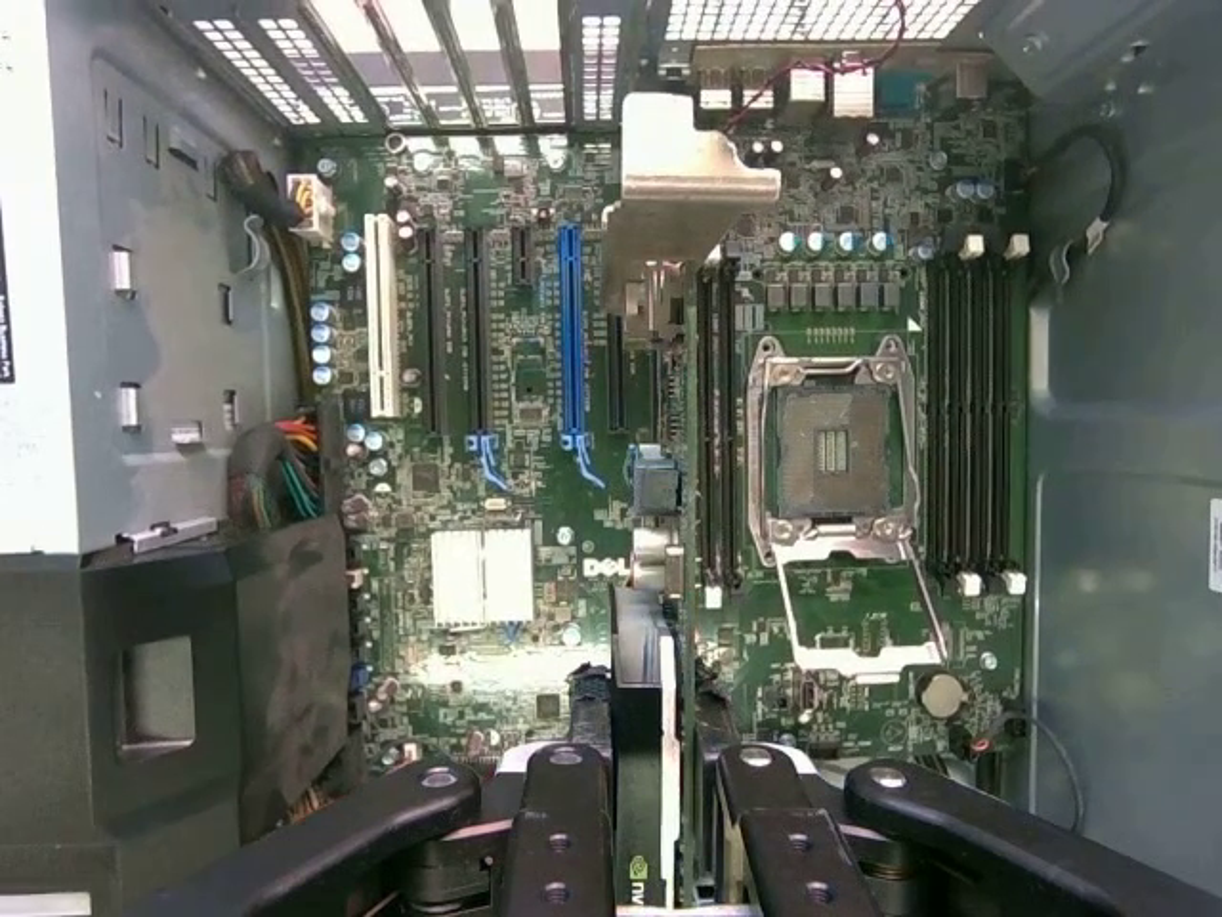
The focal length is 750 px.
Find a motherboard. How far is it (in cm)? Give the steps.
Location: (503, 409)
Endpoints: (347, 435), (1023, 417)
Size in the image = √((1023 − 347)² + (435 − 417)²) = 676 px
True size ≈ 30.3 cm
Distance from the camera = focal length × true size / size in the image = 750 × 30.3 / 676 = 33.6 cm
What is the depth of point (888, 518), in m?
0.339
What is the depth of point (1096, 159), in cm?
29.0
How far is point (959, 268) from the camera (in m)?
0.331
